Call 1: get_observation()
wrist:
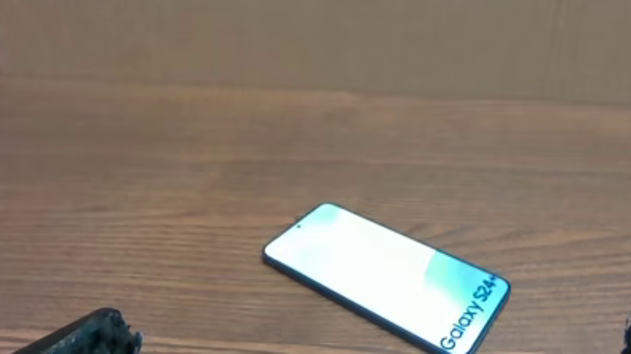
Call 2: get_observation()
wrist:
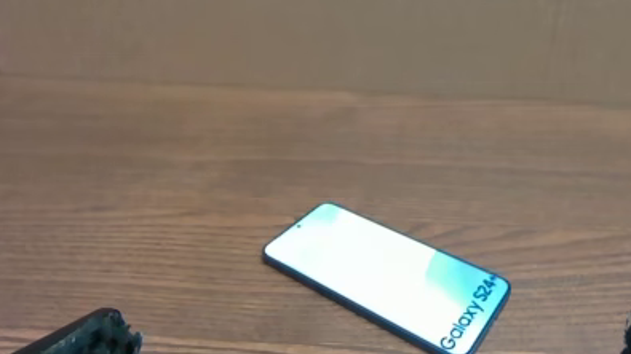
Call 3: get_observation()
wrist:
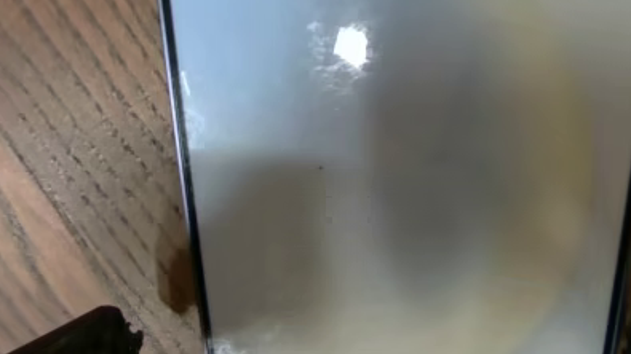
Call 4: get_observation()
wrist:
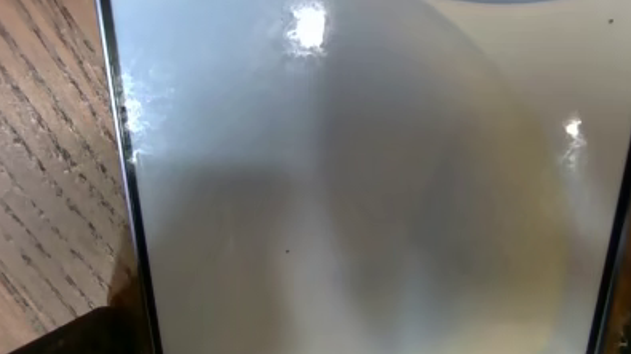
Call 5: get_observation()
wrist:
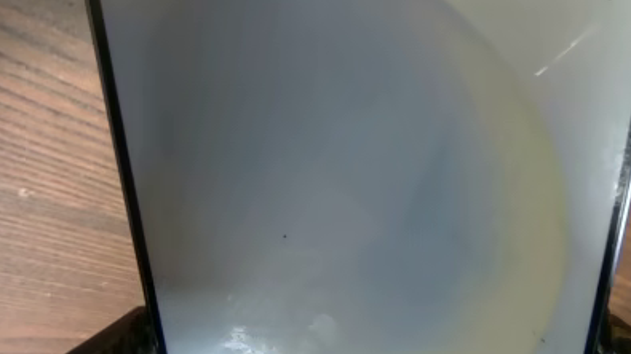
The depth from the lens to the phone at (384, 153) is seven centimetres.
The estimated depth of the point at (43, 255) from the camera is twenty-three centimetres.
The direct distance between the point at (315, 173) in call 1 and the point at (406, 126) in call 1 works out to thirteen centimetres.
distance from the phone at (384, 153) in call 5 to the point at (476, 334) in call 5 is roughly three centimetres
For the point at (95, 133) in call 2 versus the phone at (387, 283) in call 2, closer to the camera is the phone at (387, 283) in call 2.
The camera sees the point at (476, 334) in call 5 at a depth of eight centimetres.
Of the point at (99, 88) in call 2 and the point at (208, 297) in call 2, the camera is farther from the point at (99, 88) in call 2.
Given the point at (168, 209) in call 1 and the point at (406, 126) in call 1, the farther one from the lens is the point at (406, 126) in call 1.
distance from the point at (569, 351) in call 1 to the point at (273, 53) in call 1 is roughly forty-five centimetres
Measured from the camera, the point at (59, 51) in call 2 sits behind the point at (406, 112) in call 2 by nine centimetres.
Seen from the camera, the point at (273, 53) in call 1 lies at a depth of sixty-two centimetres.
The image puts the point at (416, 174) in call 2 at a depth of forty-six centimetres.
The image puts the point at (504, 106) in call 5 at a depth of seven centimetres.
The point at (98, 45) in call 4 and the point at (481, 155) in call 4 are six centimetres apart.
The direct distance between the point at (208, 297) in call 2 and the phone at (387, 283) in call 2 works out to eleven centimetres.
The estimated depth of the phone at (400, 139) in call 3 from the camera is eight centimetres.
